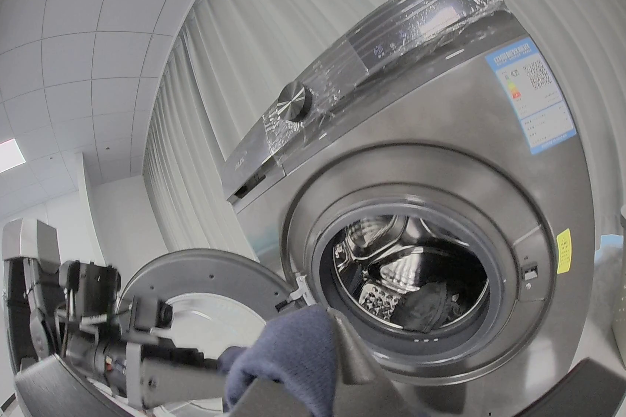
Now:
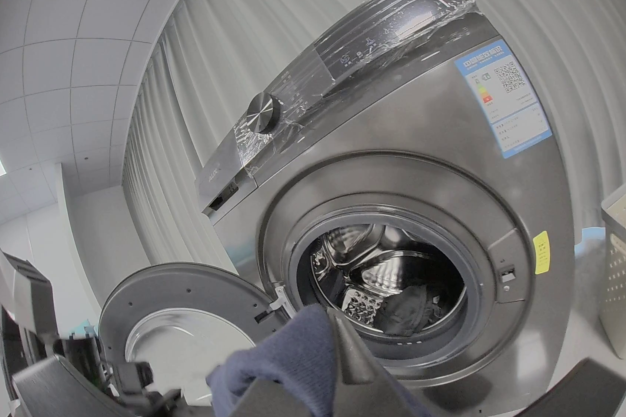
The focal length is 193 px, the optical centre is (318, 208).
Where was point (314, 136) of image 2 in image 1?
[346, 126]
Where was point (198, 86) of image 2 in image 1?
[220, 78]
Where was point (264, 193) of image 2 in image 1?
[291, 182]
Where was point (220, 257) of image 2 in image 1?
[240, 246]
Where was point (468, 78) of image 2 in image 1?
[498, 74]
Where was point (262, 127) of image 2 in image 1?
[293, 115]
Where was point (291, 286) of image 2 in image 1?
[313, 276]
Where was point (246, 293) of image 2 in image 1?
[268, 281]
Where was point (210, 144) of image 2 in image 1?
[232, 136]
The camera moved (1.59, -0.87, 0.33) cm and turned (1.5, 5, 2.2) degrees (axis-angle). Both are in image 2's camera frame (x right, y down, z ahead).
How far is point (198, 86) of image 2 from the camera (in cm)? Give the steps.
In image 1: (220, 78)
Lens distortion: too large to triangulate
Depth by eye ~ 103.1 cm
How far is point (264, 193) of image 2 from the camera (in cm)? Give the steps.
In image 1: (291, 182)
Lens distortion: small
Corrected for the turn = (291, 182) rotated by (-1.5, -5, -2.2) degrees = (273, 188)
Parallax in x = 273 - 264 = 9 px, too small to triangulate
Depth by eye ~ 30.7 cm
